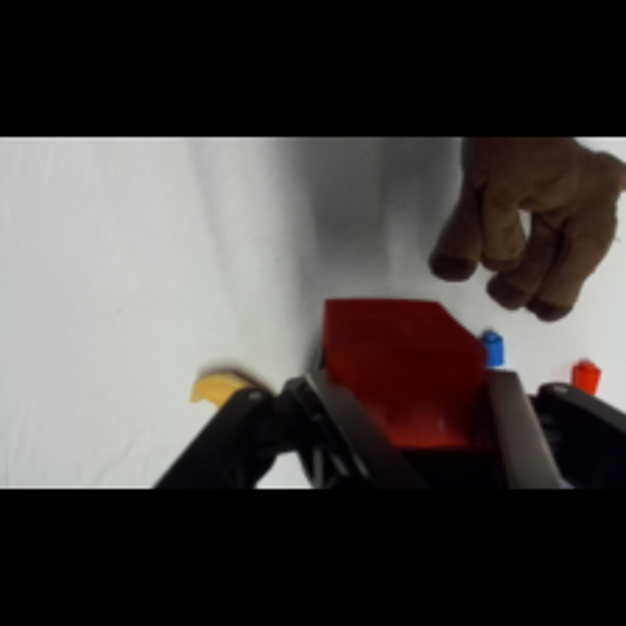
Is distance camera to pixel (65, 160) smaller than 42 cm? Yes.
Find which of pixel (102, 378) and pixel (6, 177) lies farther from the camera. Pixel (102, 378).
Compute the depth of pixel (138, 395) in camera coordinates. 35.1 cm.
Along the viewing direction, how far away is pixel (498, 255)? 26.6 cm.
